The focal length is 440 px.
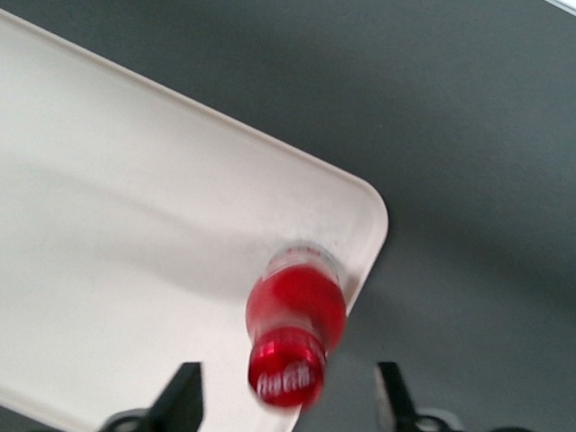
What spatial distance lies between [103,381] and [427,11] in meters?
0.370

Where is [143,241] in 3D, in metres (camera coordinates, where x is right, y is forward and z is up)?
(-0.108, 0.334, -0.019)

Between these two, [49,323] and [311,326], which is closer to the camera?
[311,326]

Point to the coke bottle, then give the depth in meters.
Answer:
(297, 322), 0.171 meters

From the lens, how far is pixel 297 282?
0.226m

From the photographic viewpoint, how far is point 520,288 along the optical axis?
328mm

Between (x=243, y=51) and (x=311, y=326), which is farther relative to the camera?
(x=243, y=51)

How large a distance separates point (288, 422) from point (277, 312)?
0.621ft

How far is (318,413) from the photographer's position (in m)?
0.340

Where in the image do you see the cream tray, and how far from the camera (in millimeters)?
[78,219], 335 millimeters

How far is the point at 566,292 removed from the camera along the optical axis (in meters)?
0.327

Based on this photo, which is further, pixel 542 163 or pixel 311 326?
pixel 542 163

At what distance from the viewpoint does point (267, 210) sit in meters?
0.329

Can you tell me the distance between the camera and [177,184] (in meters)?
0.330

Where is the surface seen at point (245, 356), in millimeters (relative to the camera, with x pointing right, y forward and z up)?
(-32, 337, -108)

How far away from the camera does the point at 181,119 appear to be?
32.7cm

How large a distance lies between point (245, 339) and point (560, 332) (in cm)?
24.6

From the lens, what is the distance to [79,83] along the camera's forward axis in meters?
0.329

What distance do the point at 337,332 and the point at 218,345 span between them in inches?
5.29
